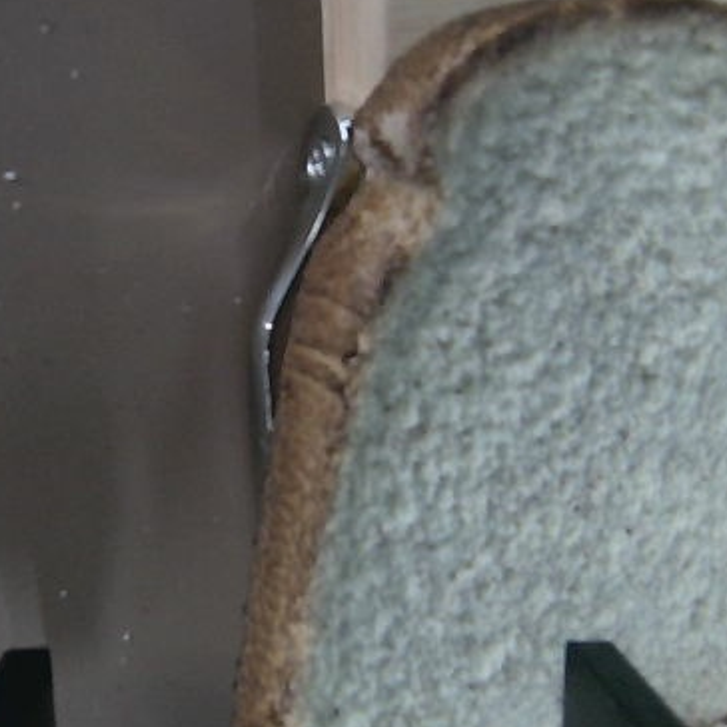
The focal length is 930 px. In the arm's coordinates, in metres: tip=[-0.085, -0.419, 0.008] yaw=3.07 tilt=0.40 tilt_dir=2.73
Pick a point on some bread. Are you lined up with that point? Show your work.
Bread: at (564, 356)
Where the gripper would land: (302, 672)
Error right in the picture ≈ 0.038 m
Error up in the picture ≈ 0.056 m
Picture right, in the arm's axes = (cos(yaw), sin(yaw)) = (cos(3.07), sin(3.07)) = (-0.997, 0.072)
Picture up, in the arm's axes = (-sin(yaw), cos(yaw)) = (-0.072, -0.997)
Move = error right × picture right + error up × picture up = 0.038 × (-0.997, 0.072) + 0.056 × (-0.072, -0.997) = (-0.042, -0.053) m
New position = tip + move = (-0.085, -0.419) + (-0.042, -0.053) = (-0.127, -0.472) m
Length of the move = √((-0.042)² + (-0.053)²) = 0.068 m
Lined up (within 0.02 m)? 0.068 ≥ 0.02, so no
